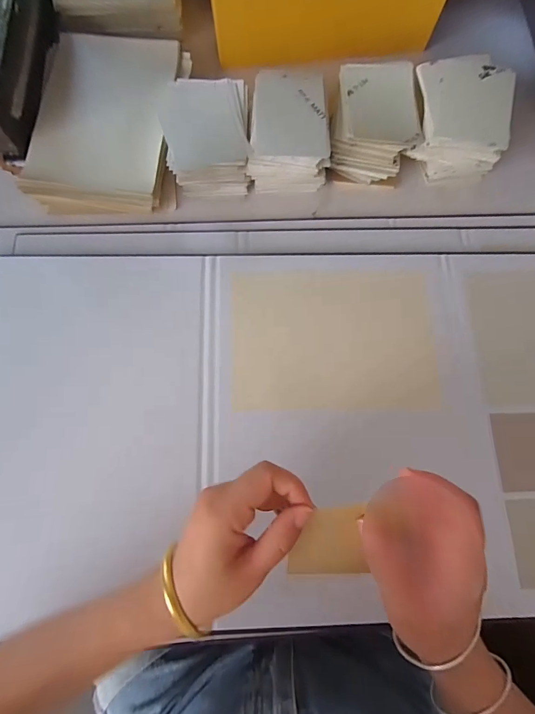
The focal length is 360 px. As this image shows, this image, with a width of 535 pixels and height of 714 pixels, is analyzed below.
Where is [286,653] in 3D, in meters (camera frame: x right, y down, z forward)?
(0.020, 0.302, 0.363)

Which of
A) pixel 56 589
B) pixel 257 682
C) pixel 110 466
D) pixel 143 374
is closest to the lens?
pixel 257 682

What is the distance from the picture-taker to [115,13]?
19.17 inches

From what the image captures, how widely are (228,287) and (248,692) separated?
41.0 cm

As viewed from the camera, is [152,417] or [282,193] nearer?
[282,193]

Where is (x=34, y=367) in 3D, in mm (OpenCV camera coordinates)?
(-291, 14, 446)

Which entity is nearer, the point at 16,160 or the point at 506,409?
the point at 16,160

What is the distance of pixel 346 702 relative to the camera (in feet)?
1.11

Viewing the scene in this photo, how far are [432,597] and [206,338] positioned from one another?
0.30 m

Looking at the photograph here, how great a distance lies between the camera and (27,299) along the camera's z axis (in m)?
0.43

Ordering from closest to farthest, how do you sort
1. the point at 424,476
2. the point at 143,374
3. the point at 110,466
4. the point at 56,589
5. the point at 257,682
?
the point at 424,476
the point at 257,682
the point at 56,589
the point at 110,466
the point at 143,374

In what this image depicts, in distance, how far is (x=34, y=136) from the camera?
447 mm

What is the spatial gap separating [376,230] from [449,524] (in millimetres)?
354

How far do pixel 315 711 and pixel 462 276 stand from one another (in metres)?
0.47

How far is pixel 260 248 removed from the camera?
440mm

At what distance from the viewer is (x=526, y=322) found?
0.53 meters

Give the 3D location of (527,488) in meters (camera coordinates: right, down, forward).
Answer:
(0.384, 0.194, 0.528)

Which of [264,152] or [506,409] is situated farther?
[506,409]

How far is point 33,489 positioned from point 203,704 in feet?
0.98

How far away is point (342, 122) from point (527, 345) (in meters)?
0.41

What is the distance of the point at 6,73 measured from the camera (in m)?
0.42

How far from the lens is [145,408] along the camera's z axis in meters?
0.60

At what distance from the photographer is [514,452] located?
0.55 m
